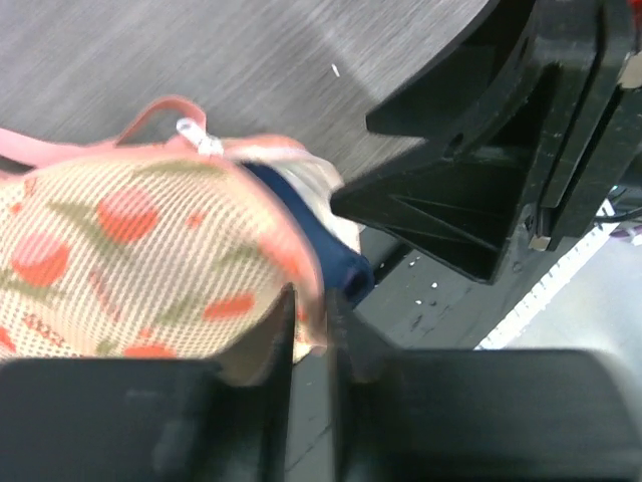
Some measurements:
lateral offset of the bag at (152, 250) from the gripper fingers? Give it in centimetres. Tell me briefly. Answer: Taken left-right from the claw, the bag at (152, 250) is located 6 centimetres to the left.
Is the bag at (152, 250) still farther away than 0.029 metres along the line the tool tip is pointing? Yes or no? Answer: No
